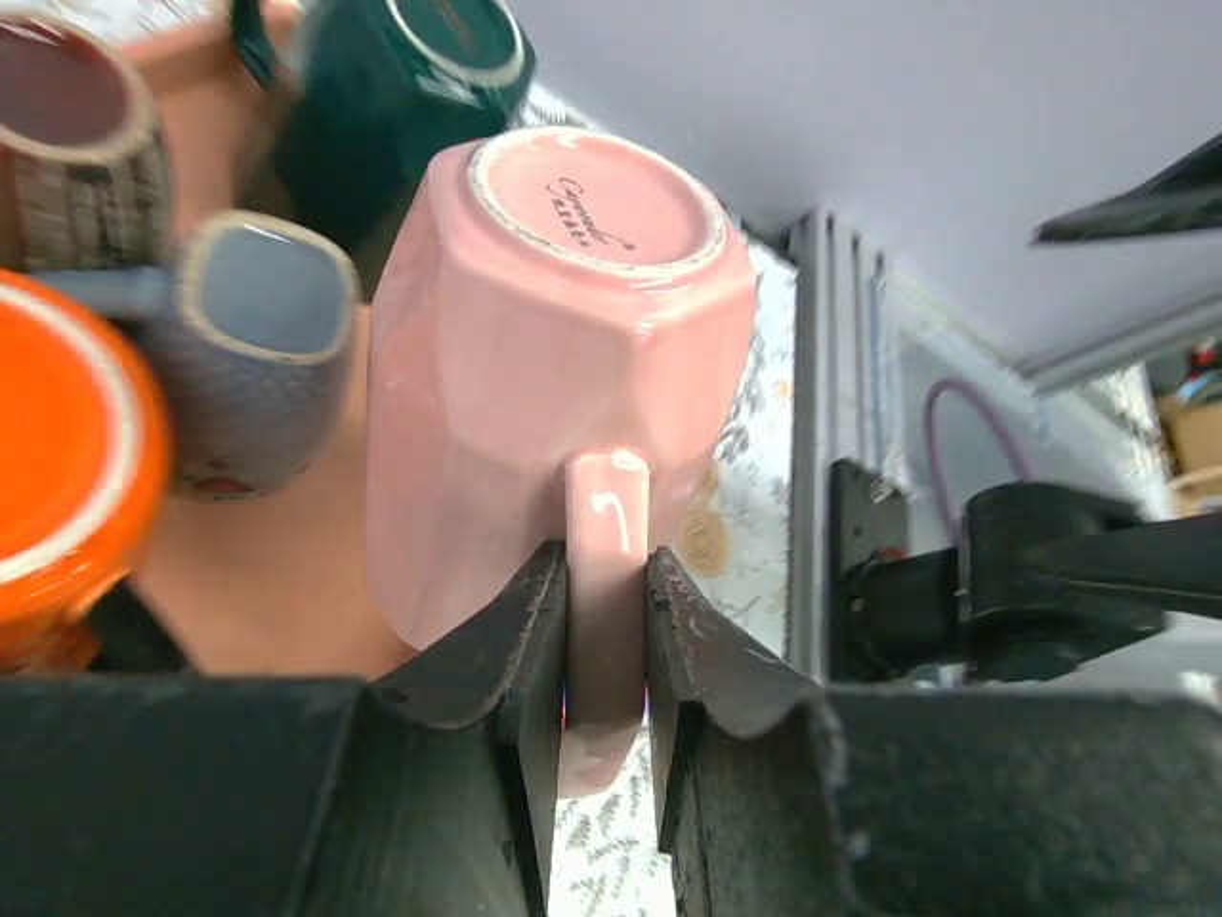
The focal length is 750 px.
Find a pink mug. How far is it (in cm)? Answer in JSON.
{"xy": [554, 325], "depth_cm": 11.3}
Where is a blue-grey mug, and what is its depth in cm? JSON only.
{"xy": [268, 344], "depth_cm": 18.6}
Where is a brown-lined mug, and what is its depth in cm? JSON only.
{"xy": [67, 134], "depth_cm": 17.6}
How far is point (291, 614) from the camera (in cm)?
25.3
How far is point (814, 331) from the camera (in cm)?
52.1
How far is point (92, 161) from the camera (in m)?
0.181
